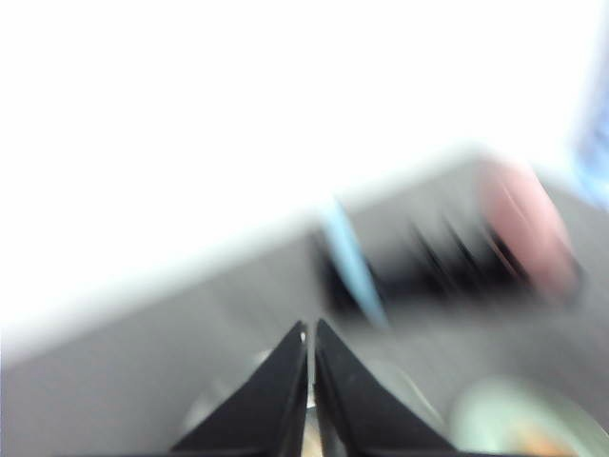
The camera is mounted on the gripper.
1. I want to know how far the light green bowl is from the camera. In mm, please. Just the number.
576
